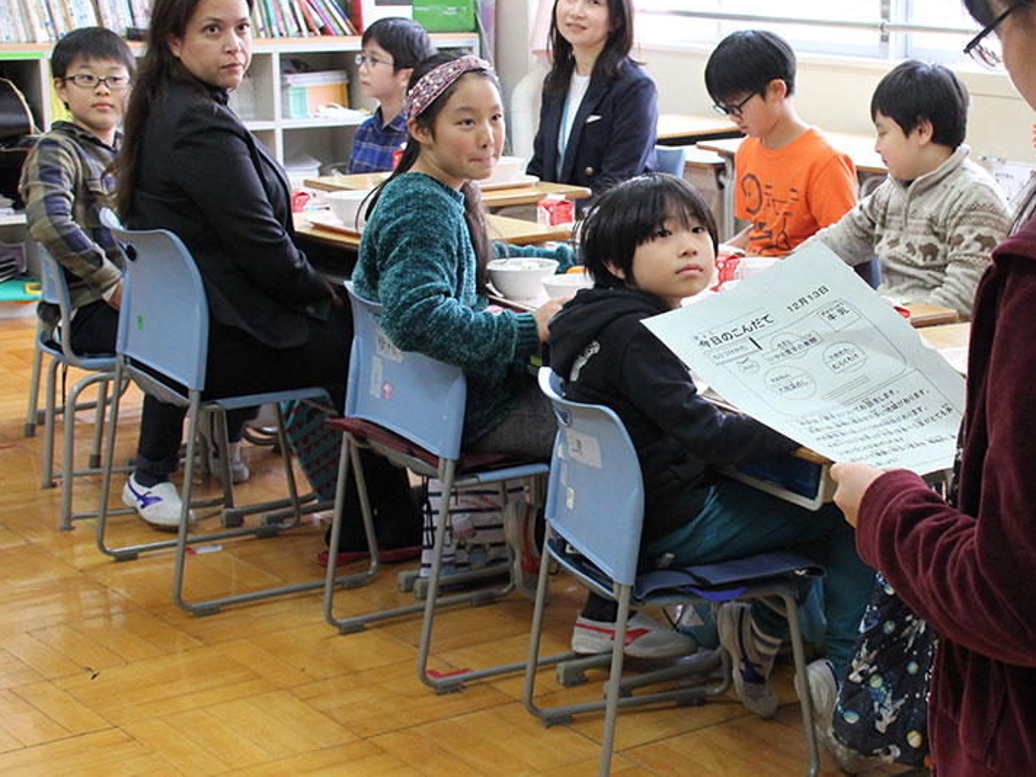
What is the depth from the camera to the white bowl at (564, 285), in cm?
297.5
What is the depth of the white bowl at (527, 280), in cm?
307.8
